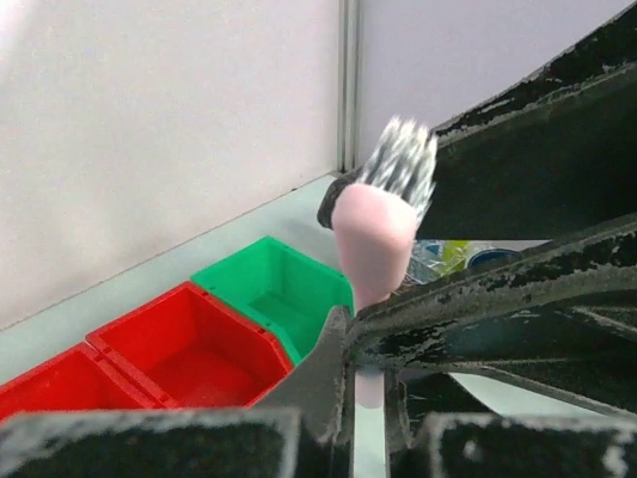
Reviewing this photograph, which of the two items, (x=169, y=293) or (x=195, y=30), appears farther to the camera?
(x=195, y=30)

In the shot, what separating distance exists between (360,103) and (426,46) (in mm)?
179

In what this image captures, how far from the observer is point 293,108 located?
88.1 centimetres

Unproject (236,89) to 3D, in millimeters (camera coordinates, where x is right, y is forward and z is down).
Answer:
(-117, 781, -219)

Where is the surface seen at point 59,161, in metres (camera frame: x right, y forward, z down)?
(-0.299, 0.642, -0.089)

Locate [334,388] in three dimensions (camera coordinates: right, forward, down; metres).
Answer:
(0.003, 0.087, 0.025)

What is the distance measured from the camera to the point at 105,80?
0.646 meters

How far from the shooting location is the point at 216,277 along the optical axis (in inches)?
24.15

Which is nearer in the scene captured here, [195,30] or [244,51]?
[195,30]

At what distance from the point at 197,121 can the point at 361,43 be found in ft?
1.073

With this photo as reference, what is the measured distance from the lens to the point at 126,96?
670 millimetres

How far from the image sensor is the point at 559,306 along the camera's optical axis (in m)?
0.080

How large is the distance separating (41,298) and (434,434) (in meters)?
0.742

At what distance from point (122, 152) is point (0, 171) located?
136 millimetres

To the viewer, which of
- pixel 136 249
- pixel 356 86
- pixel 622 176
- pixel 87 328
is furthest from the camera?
pixel 356 86

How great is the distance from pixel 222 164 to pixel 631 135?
2.486 feet

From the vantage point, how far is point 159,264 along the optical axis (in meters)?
0.764

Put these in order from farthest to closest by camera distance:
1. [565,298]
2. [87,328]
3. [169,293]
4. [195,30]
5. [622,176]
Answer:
[195,30], [87,328], [169,293], [622,176], [565,298]

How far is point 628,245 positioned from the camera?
7.0cm

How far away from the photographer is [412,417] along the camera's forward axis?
2.84 inches

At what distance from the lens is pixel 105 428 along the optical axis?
3.6 centimetres

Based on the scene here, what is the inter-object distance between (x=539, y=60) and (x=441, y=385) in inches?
28.69

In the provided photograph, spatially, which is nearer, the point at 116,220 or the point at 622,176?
the point at 622,176
